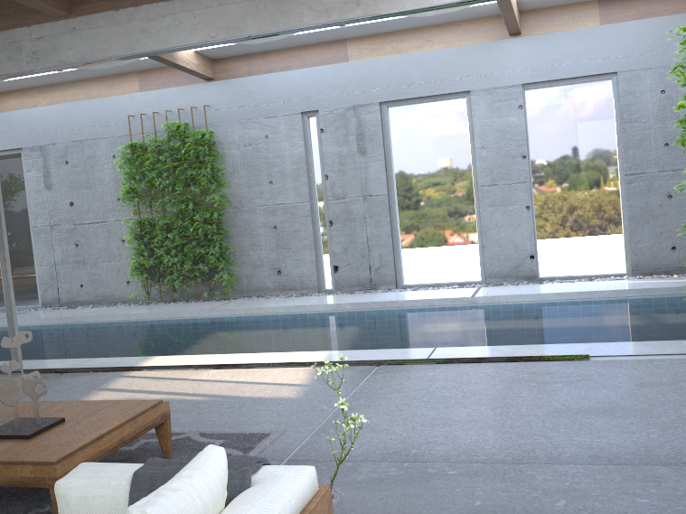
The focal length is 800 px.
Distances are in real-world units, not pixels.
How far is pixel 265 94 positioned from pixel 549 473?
26.3 feet

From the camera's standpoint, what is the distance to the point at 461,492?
3.73 metres

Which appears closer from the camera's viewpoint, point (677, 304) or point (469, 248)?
point (677, 304)

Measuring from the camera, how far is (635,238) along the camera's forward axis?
980 centimetres

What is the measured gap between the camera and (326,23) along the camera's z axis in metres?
6.24

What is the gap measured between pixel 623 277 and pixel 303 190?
167 inches

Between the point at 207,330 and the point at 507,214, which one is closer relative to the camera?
the point at 207,330

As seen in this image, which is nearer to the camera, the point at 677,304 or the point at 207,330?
the point at 677,304

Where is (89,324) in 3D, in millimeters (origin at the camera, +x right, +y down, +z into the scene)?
(-3381, 902, 10618)

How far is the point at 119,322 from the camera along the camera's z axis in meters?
10.5

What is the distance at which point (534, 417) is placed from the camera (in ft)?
15.6

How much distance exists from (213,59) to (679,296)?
6758 millimetres

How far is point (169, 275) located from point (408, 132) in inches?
154

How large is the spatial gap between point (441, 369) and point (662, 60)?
5538 mm

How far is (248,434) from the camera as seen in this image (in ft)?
16.1

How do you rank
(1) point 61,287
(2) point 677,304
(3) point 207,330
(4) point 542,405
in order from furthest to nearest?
(1) point 61,287
(3) point 207,330
(2) point 677,304
(4) point 542,405

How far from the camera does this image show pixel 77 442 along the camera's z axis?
3863 mm

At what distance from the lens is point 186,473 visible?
240 cm

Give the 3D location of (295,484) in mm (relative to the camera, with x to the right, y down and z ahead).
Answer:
(-157, 742, 2627)

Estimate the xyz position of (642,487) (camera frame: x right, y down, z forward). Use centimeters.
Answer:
(133, 102, 361)

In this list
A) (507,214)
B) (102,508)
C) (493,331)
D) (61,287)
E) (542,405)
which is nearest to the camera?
(102,508)

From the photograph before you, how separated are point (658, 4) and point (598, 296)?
141 inches

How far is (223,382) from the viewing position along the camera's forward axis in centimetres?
634
